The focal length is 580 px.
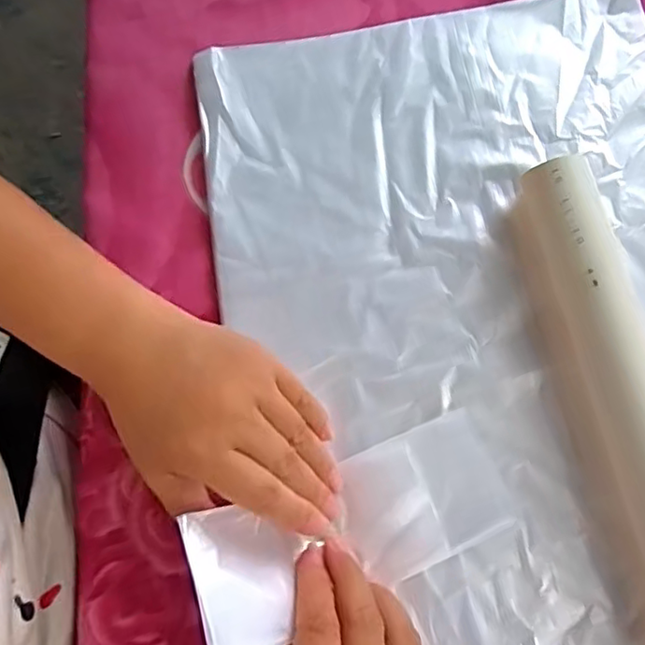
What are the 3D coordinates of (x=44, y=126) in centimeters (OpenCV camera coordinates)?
(-47.1, -34.0, 101.8)

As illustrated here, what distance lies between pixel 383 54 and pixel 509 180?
0.121m

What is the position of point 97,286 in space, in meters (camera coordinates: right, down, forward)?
(-0.106, -0.020, 0.295)

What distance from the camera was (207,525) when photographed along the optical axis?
0.933ft

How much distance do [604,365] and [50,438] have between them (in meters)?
0.316

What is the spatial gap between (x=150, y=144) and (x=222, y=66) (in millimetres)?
69

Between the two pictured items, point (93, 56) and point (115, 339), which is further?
point (93, 56)

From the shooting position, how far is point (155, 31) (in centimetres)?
39.6

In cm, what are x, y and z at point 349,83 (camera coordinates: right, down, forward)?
(1.7, -15.7, 36.5)

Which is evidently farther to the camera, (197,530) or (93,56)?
(93,56)

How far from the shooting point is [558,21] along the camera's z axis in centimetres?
35.6

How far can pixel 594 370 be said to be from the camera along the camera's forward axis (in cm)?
30.7

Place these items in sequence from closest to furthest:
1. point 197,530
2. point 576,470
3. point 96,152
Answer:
point 197,530 < point 576,470 < point 96,152

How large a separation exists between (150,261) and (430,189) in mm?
174

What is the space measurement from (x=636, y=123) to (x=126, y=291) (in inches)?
12.46

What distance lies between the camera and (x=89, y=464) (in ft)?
1.142

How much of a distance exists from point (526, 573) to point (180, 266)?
0.253 metres

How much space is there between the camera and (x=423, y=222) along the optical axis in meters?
0.342

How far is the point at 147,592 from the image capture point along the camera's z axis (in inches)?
12.98

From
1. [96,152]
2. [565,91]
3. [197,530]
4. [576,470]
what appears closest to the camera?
[197,530]

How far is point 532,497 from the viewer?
312 mm

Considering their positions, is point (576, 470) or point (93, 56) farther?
point (93, 56)

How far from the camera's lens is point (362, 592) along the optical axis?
287 millimetres
